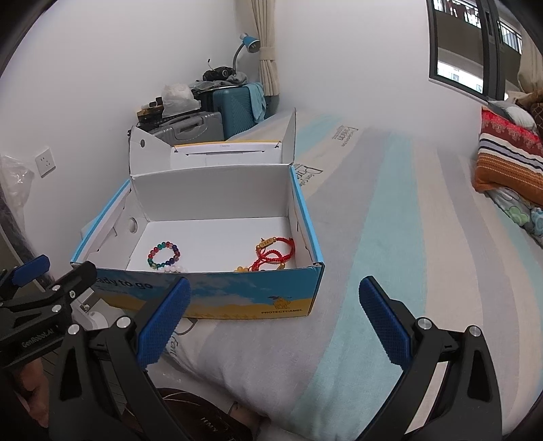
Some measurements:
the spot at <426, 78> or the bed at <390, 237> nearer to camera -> bed at <390, 237>
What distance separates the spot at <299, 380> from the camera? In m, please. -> 0.20
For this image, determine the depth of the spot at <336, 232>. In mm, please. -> 404
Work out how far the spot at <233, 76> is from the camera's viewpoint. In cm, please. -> 97
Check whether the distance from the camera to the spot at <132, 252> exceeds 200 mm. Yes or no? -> Yes.
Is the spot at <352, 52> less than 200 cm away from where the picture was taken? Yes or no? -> Yes.
